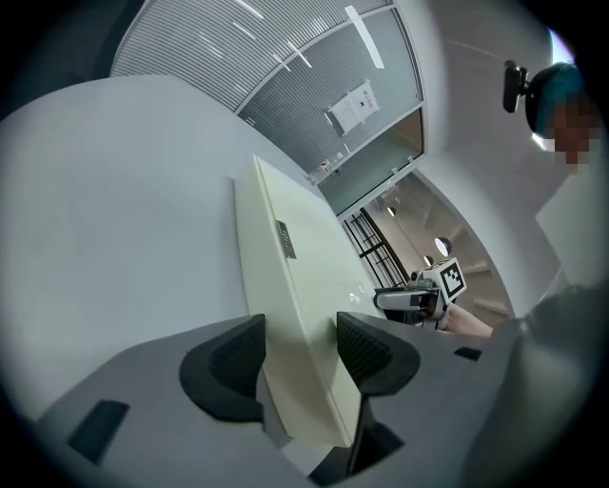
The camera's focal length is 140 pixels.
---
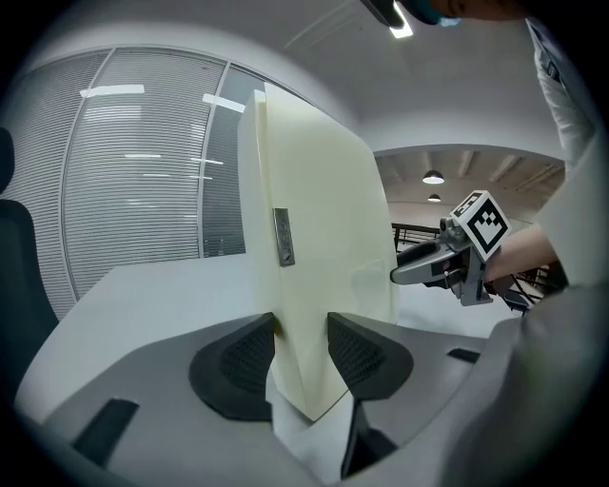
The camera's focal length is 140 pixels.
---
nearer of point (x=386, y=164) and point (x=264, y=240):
Point (x=264, y=240).
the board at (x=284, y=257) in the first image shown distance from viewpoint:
10.6cm.
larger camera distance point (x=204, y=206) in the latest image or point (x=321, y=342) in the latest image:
Point (x=204, y=206) in the latest image.
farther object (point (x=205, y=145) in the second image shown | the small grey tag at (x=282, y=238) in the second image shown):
Point (x=205, y=145) in the second image shown.
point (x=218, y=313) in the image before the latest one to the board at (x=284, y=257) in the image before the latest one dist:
7.1cm.
